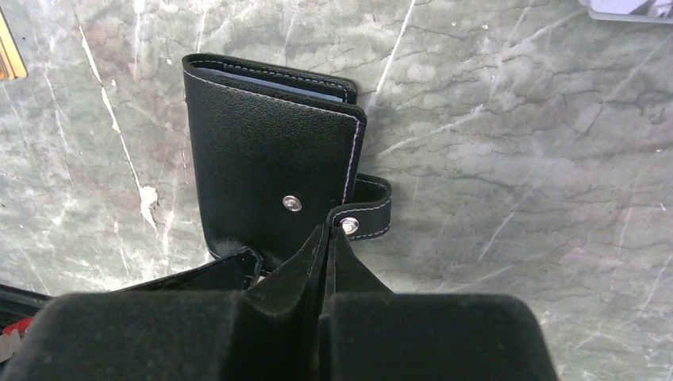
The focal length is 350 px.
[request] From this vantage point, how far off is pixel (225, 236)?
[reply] About 7.0 in.
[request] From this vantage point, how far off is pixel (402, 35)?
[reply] About 4.9 in.
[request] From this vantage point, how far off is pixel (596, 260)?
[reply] About 5.9 in.
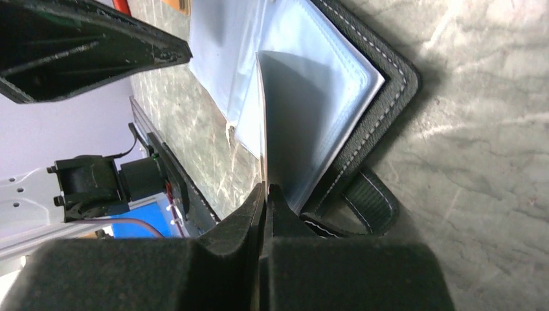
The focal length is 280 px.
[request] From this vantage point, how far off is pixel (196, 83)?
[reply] About 9.7 in.
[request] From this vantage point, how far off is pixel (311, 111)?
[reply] About 4.5 in.
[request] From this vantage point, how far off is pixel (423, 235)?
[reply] About 3.7 in.
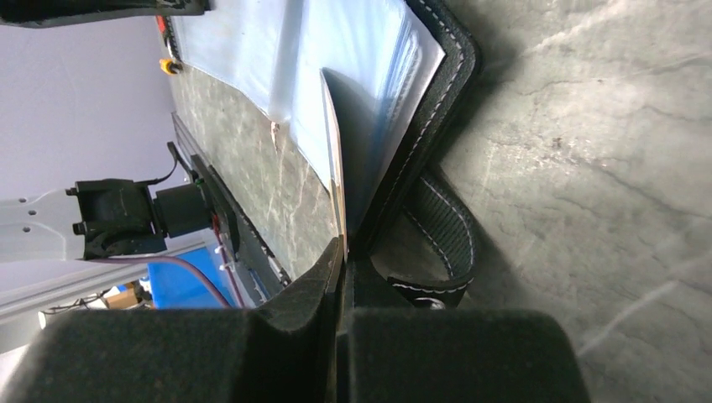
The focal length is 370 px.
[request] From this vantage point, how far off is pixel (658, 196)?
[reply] About 2.4 in.
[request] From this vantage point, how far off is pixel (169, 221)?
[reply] About 17.2 in.
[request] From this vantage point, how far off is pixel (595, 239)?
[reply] About 2.9 in.
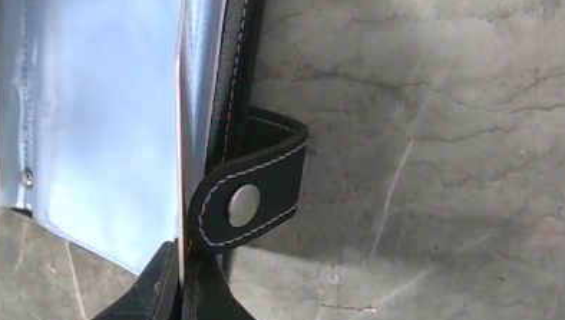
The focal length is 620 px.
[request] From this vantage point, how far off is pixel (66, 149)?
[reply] About 7.3 in.
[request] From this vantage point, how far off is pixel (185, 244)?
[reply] About 5.2 in.
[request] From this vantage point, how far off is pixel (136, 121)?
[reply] About 6.6 in.
